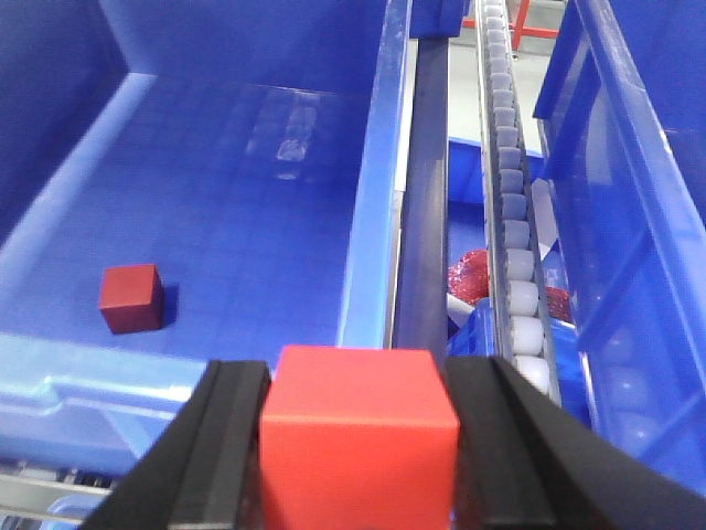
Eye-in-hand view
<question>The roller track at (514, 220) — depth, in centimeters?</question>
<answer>I'd estimate 51.8 cm.</answer>
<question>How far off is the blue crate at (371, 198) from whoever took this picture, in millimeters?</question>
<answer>Around 266 mm.</answer>
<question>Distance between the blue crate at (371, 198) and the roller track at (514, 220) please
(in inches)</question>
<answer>Around 11.4 in, point to point.</answer>
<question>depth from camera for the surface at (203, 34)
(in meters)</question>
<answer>Roughly 0.584 m.</answer>
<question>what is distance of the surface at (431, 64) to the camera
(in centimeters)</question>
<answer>Looks like 63.3 cm.</answer>
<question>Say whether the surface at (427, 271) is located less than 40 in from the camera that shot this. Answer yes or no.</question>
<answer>yes</answer>
